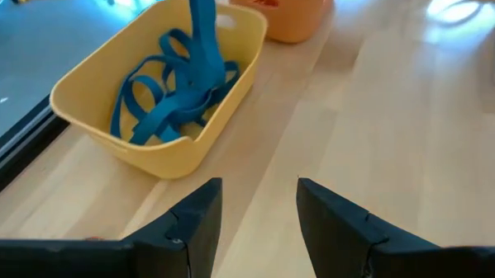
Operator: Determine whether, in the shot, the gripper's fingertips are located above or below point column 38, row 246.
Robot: The gripper's fingertips appear above point column 38, row 246 in the shot.
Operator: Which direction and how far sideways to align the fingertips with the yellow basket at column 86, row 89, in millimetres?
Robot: I'd say 156 millimetres left.
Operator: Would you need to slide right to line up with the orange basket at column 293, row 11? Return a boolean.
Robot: true
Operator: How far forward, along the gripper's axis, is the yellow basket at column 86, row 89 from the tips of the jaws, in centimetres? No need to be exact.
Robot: 17 centimetres in the pointing direction.
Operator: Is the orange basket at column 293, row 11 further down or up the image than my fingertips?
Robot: In the image, the orange basket at column 293, row 11 appears further up.
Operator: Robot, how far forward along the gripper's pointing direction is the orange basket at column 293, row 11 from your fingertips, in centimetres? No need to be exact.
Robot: Still 28 centimetres.
